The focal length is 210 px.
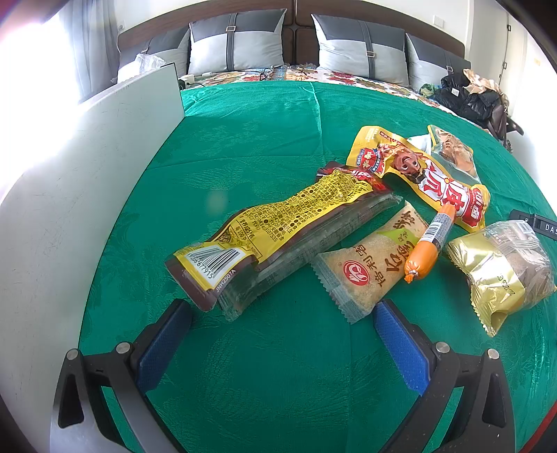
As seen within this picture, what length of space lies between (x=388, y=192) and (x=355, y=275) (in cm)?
7.1

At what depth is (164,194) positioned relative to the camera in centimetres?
16.6

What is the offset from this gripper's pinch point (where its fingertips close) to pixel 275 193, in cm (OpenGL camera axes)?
(-0.4, 7.0, -3.2)

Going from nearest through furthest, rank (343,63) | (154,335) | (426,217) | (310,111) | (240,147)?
(154,335) → (426,217) → (240,147) → (310,111) → (343,63)

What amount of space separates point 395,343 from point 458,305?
0.244 feet

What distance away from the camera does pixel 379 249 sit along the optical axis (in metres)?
0.114

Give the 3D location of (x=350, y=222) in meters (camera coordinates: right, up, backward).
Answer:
(0.042, 0.010, -0.124)

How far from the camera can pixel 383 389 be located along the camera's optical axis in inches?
3.18

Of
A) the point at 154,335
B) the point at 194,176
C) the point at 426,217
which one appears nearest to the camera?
the point at 154,335

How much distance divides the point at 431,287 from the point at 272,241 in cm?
10.8

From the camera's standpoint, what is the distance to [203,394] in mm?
81

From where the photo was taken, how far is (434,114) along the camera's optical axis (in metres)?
0.348

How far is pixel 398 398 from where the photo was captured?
0.251 feet

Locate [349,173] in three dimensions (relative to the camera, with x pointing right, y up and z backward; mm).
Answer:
(48, 46, -140)

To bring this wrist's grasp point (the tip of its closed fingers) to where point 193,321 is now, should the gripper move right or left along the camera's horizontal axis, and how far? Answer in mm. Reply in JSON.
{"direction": "left", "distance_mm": 48}

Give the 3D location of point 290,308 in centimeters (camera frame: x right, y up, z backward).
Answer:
(0.5, -3.7, -11.0)

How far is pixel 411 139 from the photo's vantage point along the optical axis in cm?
17.5

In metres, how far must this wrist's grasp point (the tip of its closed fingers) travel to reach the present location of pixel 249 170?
0.111

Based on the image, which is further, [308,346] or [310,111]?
[310,111]

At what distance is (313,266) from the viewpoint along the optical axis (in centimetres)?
11.9

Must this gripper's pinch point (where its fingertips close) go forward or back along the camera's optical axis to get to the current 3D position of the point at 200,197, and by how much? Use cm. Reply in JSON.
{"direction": "forward", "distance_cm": 3.2}

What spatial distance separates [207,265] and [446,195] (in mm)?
188

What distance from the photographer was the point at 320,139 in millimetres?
216

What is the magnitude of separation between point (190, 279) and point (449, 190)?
7.97 inches

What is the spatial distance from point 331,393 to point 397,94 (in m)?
1.007

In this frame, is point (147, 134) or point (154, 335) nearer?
point (154, 335)
